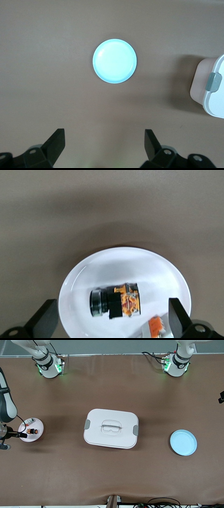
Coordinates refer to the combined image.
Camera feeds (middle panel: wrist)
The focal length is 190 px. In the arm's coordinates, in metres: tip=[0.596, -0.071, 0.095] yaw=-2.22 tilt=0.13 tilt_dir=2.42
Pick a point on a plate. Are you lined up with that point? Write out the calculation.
Plate: at (128, 264)
Spot straight below the gripper: (117, 258)
Error right in the picture ≈ 0.016 m
Error up in the picture ≈ -0.010 m
Picture right, in the arm's axes = (cos(yaw), sin(yaw)) = (cos(-2.22), sin(-2.22)) = (-0.605, -0.797)
Picture up, in the arm's axes = (-sin(yaw), cos(yaw)) = (0.797, -0.605)
Move = error right × picture right + error up × picture up = 0.016 × (-0.605, -0.797) + (-0.010) × (0.797, -0.605) = (-0.018, -0.007) m
Goal = tip + move = (0.596, -0.071) + (-0.018, -0.007) = (0.578, -0.078) m
Distance to move = √((-0.018)² + (-0.007)²) = 0.019 m
Lined up (within 0.02 m)? 0.019 < 0.02, so yes
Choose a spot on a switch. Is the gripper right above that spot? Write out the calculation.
Switch: at (114, 301)
Spot straight below the gripper: (117, 258)
Error right in the picture ≈ -0.003 m
Error up in the picture ≈ -0.051 m
Picture right, in the arm's axes = (cos(yaw), sin(yaw)) = (cos(-2.22), sin(-2.22)) = (-0.605, -0.797)
Picture up, in the arm's axes = (-sin(yaw), cos(yaw)) = (0.797, -0.605)
Move = error right × picture right + error up × picture up = -0.003 × (-0.605, -0.797) + (-0.051) × (0.797, -0.605) = (-0.039, 0.033) m
Goal = tip + move = (0.596, -0.071) + (-0.039, 0.033) = (0.557, -0.038) m
Distance to move = √((-0.039)² + 0.033²) = 0.051 m
Lined up (within 0.02 m)? 0.051 ≥ 0.02, so no
